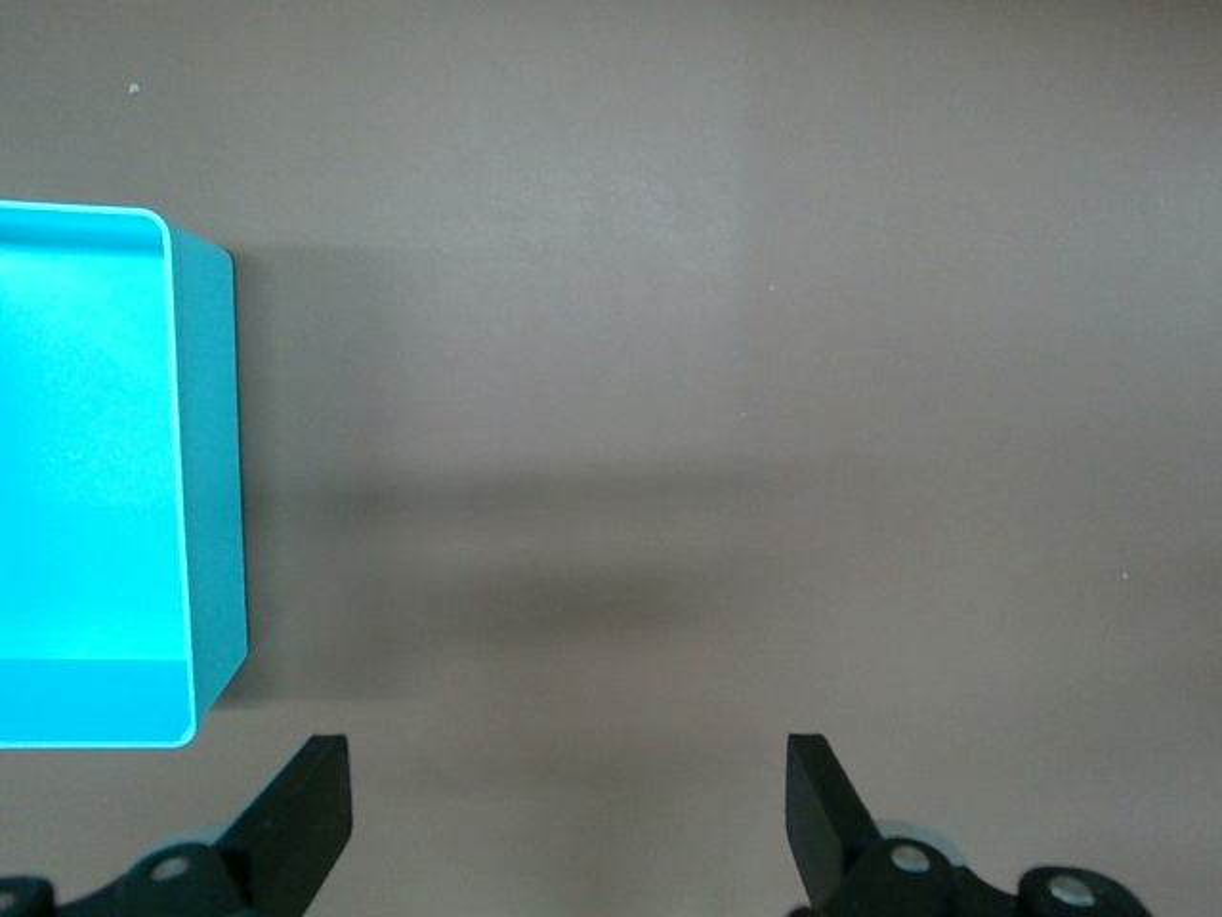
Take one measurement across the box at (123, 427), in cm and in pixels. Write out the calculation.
True size ≈ 32.4 cm
Edges: (123, 209), (123, 746)
Size in the image = 746 − 209 = 537 px
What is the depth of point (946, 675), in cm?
59.9
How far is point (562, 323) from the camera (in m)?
0.527
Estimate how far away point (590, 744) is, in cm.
58.9
